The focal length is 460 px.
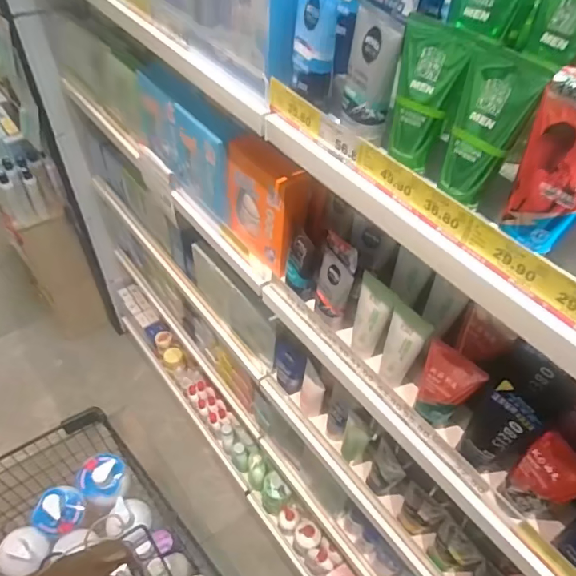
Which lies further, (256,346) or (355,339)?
(256,346)

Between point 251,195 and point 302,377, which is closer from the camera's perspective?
point 251,195

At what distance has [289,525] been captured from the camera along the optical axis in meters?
1.331

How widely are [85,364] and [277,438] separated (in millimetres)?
1111

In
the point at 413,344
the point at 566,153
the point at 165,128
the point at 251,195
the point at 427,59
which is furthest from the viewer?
the point at 165,128

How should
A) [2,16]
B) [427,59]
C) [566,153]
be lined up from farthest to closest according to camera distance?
[2,16], [427,59], [566,153]

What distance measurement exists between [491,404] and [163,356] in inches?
53.45

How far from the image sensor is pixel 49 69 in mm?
1309

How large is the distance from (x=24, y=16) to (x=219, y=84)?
2.957ft

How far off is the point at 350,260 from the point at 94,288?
1.559m

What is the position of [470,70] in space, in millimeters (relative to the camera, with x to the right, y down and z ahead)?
(146, -173, 383)

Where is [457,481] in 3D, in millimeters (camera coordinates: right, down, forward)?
(219, 249, 578)

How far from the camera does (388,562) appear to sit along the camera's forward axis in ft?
3.139

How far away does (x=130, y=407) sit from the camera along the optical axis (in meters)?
1.924

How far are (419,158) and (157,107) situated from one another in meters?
0.628

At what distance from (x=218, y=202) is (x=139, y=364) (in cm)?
135.3

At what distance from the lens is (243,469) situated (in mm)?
1489

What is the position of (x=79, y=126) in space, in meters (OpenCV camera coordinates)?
(-0.611, -0.471, 1.415)

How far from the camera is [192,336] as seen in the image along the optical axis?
141.9 centimetres

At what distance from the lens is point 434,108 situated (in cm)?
42.8

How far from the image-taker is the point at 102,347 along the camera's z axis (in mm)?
1964

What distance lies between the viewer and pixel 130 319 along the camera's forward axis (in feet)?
6.315

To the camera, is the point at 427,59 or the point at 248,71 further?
the point at 248,71
